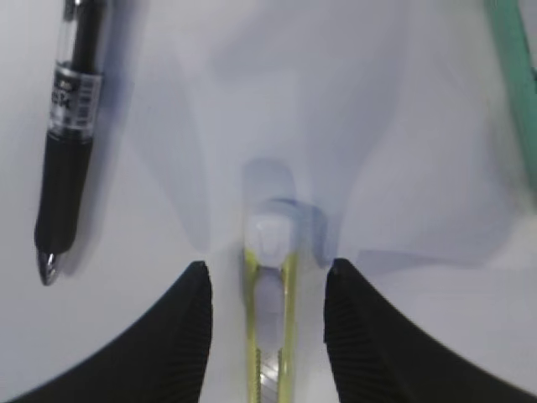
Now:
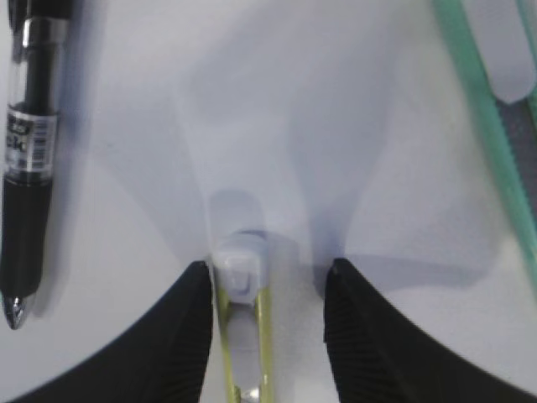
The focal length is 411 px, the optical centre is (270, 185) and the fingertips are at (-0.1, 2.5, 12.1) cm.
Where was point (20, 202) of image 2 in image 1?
[61, 159]
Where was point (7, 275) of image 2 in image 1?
[44, 230]
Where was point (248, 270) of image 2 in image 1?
[278, 235]
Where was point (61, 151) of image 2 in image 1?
[102, 114]
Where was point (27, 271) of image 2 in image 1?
[62, 228]
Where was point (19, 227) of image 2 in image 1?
[58, 184]
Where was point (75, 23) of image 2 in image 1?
out of view
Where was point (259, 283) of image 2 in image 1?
[287, 248]
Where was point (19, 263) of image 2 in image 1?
[56, 219]
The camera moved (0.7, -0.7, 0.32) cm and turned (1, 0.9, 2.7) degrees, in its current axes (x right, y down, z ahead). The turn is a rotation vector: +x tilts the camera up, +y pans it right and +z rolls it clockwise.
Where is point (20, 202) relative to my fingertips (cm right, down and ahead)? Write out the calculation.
Same point in image 1: (61, 159)
Lens distortion: small
With the camera's turn undone = (61, 159) rotated by (-1, -0.9, -2.7) degrees = (52, 176)
Shift in x = 52 - 20 = 32 px
Pixels from centre = 52 - 270 = -218 px
Depth = (focal length × move right - pixels from centre × move ahead) / shift = (411 × 0.7 - (-218) × 0.32) / 32 = (287.7 - (-69.76)) / 32 = 357.46 / 32 = 11.2 cm
Right of the camera = (x - centre x) × depth / focal length = (20 - 270) × 11.2 / 411 = -6.8 cm
Down from the camera = (y - centre y) × depth / focal length = (202 - 185) × 11.2 / 411 = 0.5 cm
From the fingertips = (right, down, depth) - fingertips = (-6.8, 0.5, 11.2) - (-0.1, 2.5, 12.1) = (-6.7, -2.0, -0.9) cm
Between the fingers? no
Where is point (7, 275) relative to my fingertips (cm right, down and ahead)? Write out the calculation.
Same point in image 1: (44, 230)
Lens distortion: small
With the camera's turn undone = (44, 230) rotated by (-1, -0.9, -2.7) degrees = (38, 249)
Shift in x = 38 - 7 = 31 px
Pixels from centre = 38 - 270 = -232 px
Depth = (focal length × move right - pixels from centre × move ahead) / shift = (411 × 0.7 - (-232) × 0.32) / 31 = (287.7 - (-74.24)) / 31 = 361.94 / 31 = 11.7 cm
Right of the camera = (x - centre x) × depth / focal length = (7 - 270) × 11.7 / 411 = -7.5 cm
Down from the camera = (y - centre y) × depth / focal length = (275 - 185) × 11.7 / 411 = 2.6 cm
From the fingertips = (right, down, depth) - fingertips = (-7.5, 2.6, 11.7) - (-0.1, 2.5, 12.1) = (-7.4, 0.1, -0.4) cm
Between the fingers? no
